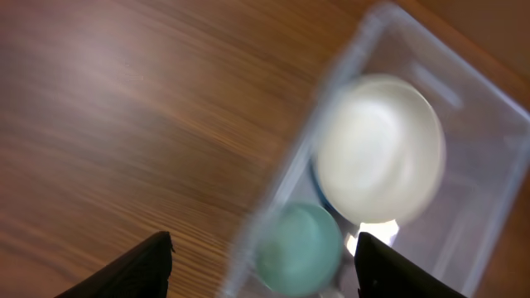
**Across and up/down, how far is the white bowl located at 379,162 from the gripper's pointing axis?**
right 0.18 metres; down 0.13 metres

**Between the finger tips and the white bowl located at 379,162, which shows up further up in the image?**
the white bowl located at 379,162

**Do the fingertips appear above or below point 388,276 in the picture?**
above

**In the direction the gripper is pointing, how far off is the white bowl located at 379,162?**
0.29 metres

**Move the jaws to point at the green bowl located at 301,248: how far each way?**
right 0.05 metres; down 0.24 metres

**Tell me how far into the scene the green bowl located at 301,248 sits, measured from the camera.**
0.41 metres

